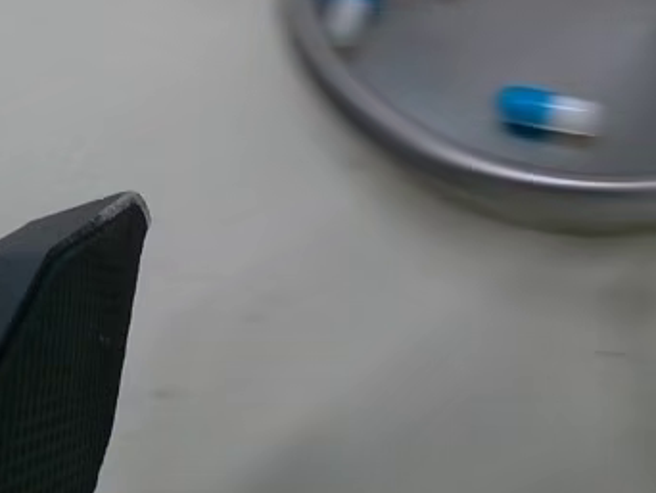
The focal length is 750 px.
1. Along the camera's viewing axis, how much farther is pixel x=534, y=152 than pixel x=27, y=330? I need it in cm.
Just about 7.7 cm.
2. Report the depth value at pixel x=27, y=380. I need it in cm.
About 6.6 cm.
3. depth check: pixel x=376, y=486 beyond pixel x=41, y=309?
yes
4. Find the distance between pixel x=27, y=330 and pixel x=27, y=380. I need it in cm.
They're about 0.4 cm apart.
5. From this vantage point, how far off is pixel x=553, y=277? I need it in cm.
Approximately 13.1 cm.
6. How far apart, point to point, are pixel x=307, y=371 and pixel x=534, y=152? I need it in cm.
Approximately 6.0 cm.
